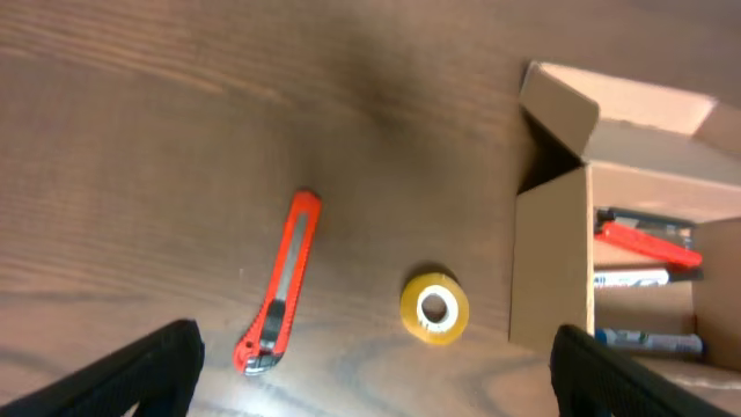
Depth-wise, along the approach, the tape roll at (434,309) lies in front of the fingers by 0.182 m.
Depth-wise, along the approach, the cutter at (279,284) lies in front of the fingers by 0.172 m.
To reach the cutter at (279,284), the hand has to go left.
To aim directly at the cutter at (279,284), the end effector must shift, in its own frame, down.
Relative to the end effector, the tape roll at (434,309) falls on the right.
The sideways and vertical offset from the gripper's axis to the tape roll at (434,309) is 0.052 m right and 0.148 m down.
